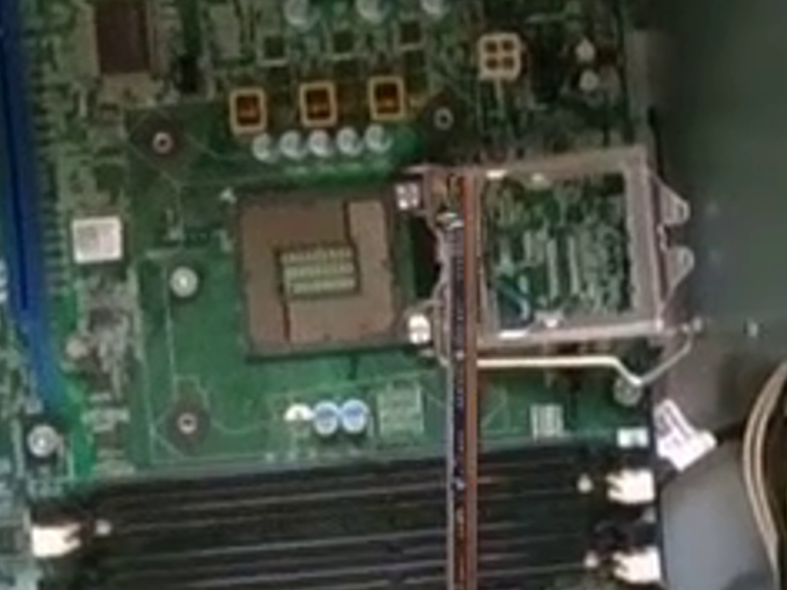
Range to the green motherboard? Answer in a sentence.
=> It's 352 millimeters away.
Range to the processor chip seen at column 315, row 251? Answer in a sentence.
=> It's 351 millimeters away.
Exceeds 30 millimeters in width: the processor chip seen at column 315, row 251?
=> Yes
